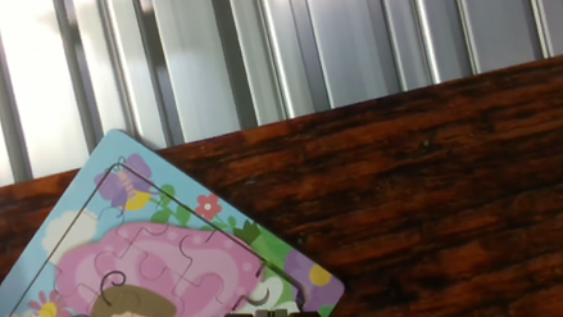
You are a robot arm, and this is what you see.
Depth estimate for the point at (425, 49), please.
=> It's 30.8 cm away.
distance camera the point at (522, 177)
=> Depth: 30.7 cm.
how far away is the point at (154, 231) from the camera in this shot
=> Roughly 29.7 cm.
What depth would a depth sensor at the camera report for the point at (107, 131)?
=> It's 30.3 cm away.
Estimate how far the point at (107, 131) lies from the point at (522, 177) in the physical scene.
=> About 22.0 cm.
